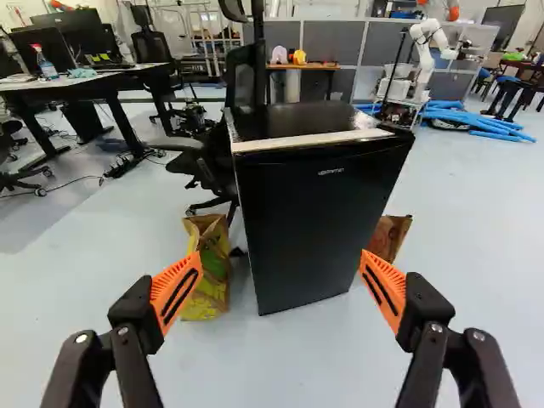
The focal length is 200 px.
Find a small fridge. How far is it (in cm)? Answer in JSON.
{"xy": [314, 189], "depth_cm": 52.5}
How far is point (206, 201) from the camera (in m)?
1.59
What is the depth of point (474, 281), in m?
1.06
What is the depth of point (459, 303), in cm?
97.5
